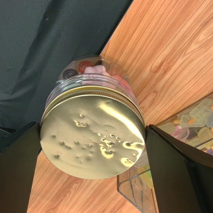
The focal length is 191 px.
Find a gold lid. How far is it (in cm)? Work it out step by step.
Pixel: (92, 138)
Opposite edges: (40, 132), (144, 132)
Span in the image = 144 - 40 = 104 px
Physical span ≈ 7.7 cm
Distance = focal length * physical span / span in the image = 191 * 7.7 / 104 = 14.1 cm
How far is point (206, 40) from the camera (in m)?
0.183
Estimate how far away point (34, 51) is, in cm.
19.6
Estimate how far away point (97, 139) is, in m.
0.143
